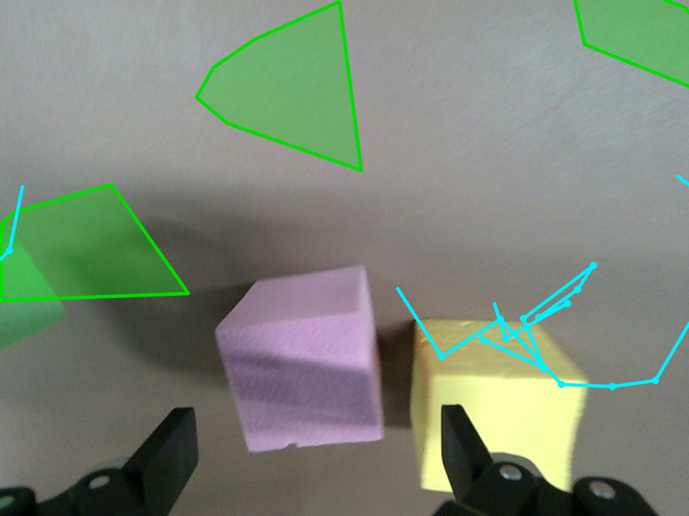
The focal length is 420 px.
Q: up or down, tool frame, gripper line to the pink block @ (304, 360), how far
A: 2.2 centimeters up
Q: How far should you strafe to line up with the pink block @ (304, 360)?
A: 0.6 centimeters to the left
